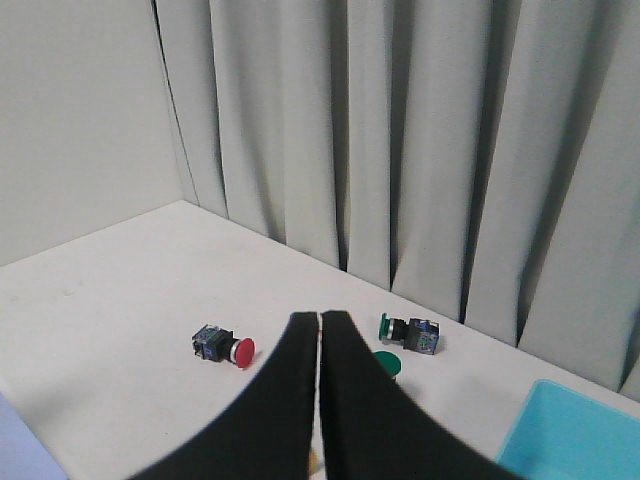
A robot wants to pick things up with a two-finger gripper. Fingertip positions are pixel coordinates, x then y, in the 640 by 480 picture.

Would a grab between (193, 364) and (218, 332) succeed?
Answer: Yes

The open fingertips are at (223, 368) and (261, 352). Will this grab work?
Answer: Yes

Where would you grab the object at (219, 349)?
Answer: [[190, 352], [255, 360]]

